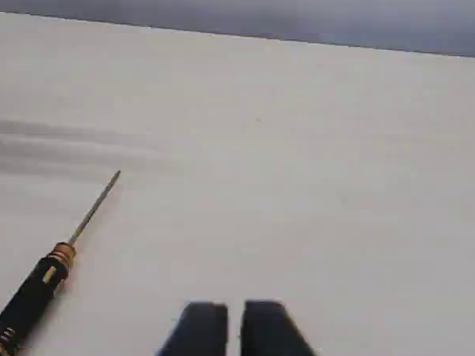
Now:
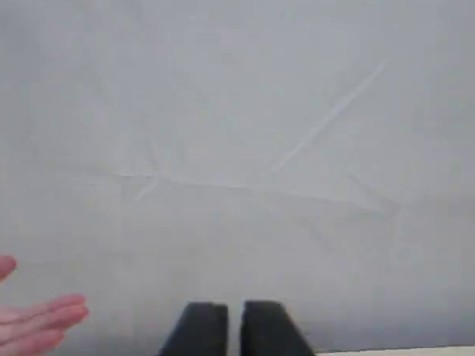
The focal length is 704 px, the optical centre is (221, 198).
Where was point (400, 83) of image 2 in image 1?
out of view
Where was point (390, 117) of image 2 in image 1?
out of view
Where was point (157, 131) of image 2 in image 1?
out of view
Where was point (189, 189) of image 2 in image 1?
out of view
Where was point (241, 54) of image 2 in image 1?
out of view
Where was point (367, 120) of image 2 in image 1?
out of view
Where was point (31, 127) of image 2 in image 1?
out of view
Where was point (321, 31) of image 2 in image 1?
out of view
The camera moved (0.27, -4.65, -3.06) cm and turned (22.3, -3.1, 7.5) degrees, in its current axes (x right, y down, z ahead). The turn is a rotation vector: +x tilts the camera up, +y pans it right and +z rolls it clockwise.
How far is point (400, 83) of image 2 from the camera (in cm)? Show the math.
In image 1: out of view, so can't triangulate
Depth ≈ 66.3 cm
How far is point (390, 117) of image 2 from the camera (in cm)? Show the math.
In image 1: out of view, so can't triangulate
Depth ≈ 67.3 cm
